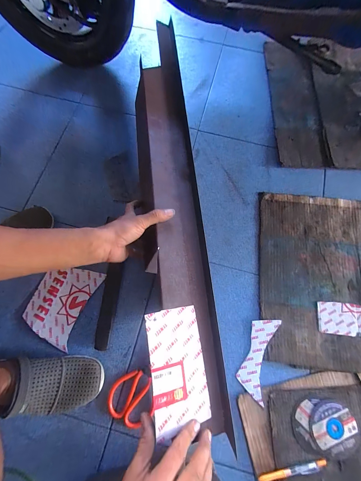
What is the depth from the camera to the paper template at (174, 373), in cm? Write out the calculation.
Edges: (157, 311), (170, 440)
Real span across the view: about 19.0 cm
Apparent span = sqrt((170 - 157)^2 + (440 - 311)^2) = 130 px
Focal length: about 210 px
Depth = focal length * real span / apparent span = 210 * 19.0 / 130 = 30.7 cm
